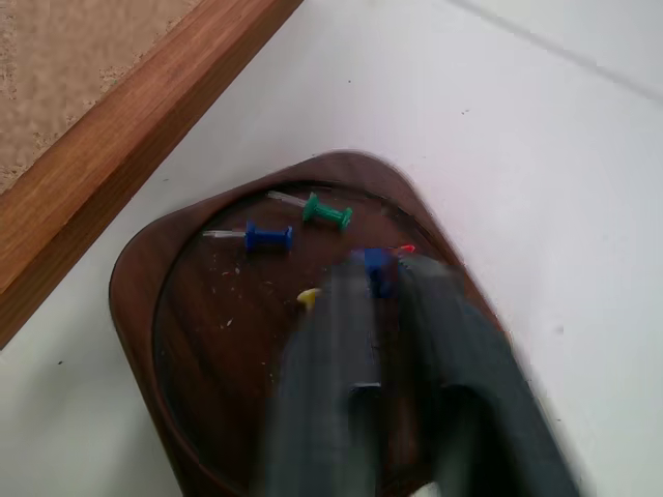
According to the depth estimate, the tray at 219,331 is 11 cm from the camera.
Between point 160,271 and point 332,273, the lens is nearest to point 332,273.
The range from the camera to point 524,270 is 14 cm.
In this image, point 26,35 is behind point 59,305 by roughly 2 cm.
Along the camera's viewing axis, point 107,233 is 12 cm out.
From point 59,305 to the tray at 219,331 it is 4 cm.
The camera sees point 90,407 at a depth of 10 cm.
